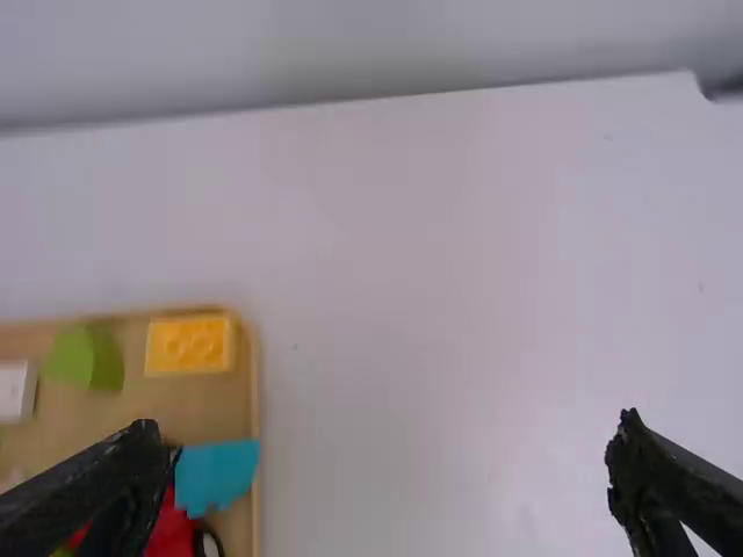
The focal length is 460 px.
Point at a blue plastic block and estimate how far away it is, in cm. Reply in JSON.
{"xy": [216, 474], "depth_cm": 23.4}
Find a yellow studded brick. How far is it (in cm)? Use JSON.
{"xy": [189, 342], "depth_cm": 26.7}
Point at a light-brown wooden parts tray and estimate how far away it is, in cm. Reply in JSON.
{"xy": [252, 400], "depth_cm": 27.3}
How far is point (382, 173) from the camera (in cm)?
32.4
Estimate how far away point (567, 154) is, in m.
0.323
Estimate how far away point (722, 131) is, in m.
0.324
